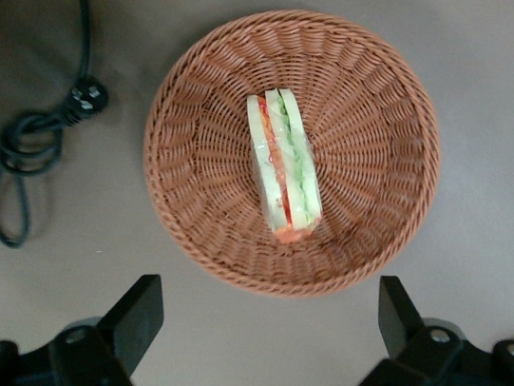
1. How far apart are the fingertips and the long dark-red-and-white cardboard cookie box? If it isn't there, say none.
none
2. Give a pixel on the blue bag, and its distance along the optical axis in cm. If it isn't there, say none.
none
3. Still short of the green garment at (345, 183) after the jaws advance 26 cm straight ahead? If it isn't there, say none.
none
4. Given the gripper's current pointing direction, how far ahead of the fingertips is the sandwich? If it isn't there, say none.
16.4 cm
